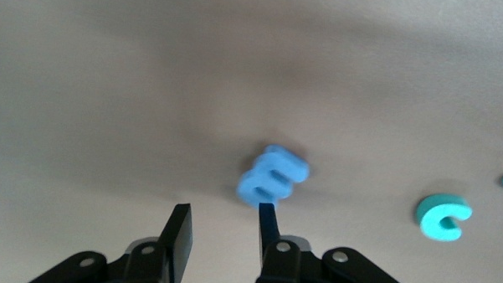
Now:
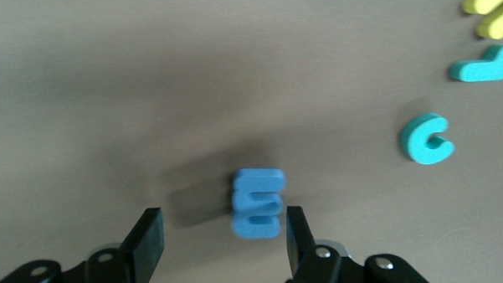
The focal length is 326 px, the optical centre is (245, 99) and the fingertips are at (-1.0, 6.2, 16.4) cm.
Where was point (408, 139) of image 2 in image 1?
[429, 209]
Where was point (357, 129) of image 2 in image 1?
[393, 174]
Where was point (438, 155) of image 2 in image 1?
[443, 235]
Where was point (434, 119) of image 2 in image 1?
[461, 206]
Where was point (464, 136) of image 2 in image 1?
[473, 233]
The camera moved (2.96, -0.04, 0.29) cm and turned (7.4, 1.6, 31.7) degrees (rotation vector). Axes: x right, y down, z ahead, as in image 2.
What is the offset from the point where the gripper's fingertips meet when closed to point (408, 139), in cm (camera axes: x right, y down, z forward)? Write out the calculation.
Match in image 1: (429, 209)
Lens distortion: small
Corrected for the turn = (429, 209) rotated by (-7.4, -1.6, -31.7) degrees = (465, 138)
Disparity in x = 465 - 408 = 57 px
Pixels from centre = 465 - 245 = 220 px
Depth = (focal length * move right - pixels from centre * move ahead) / disparity = (326 * 2.96 - 220 * 0.29) / 57 = (964.96 - 63.8) / 57 = 901.16 / 57 = 15.8 cm
Right of the camera = (x - centre x) * depth / focal length = (408 - 245) * 15.8 / 326 = 7.9 cm
Down from the camera = (y - centre y) * depth / focal length = (139 - 99) * 15.8 / 326 = 1.9 cm
Offset = (right, down, depth) - fingertips = (7.9, 1.9, 15.8) - (-1.0, 6.2, 16.4) = (8.9, -4.3, -0.6) cm
If I closed now, would that point be between the fingertips? no
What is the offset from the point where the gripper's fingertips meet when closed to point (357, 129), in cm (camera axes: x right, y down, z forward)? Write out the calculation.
Match in image 1: (393, 174)
Lens distortion: small
Corrected for the turn = (393, 174) rotated by (-7.4, -1.6, -31.7) degrees = (414, 127)
Disparity in x = 414 - 357 = 57 px
Pixels from centre = 414 - 245 = 169 px
Depth = (focal length * move right - pixels from centre * move ahead) / disparity = (326 * 2.96 - 169 * 0.29) / 57 = (964.96 - 49.01) / 57 = 915.95 / 57 = 16.1 cm
Right of the camera = (x - centre x) * depth / focal length = (357 - 245) * 16.1 / 326 = 5.5 cm
Down from the camera = (y - centre y) * depth / focal length = (129 - 99) * 16.1 / 326 = 1.5 cm
Offset = (right, down, depth) - fingertips = (5.5, 1.5, 16.1) - (-1.0, 6.2, 16.4) = (6.5, -4.7, -0.3) cm
If I closed now, would that point be between the fingertips? no
